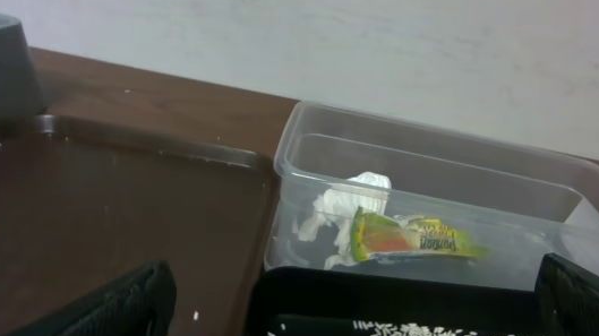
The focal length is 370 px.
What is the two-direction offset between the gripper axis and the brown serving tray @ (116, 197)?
0.213 metres left, 0.103 metres down
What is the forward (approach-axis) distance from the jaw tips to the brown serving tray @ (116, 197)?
0.213 metres
